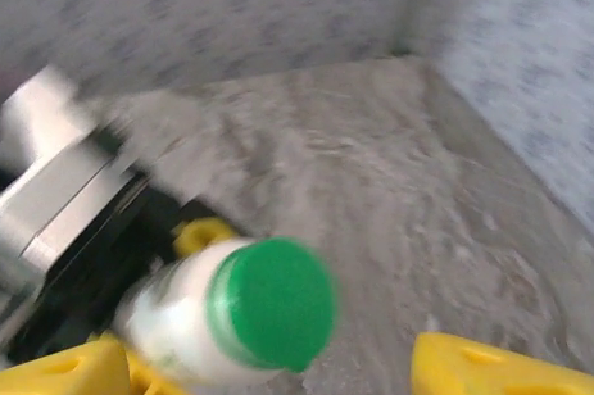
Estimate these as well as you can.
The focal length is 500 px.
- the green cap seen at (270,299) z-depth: 14.8 cm
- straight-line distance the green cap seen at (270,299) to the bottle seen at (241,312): 1.0 cm
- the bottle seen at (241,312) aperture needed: 4.8 cm
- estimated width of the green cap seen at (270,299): 4.0 cm
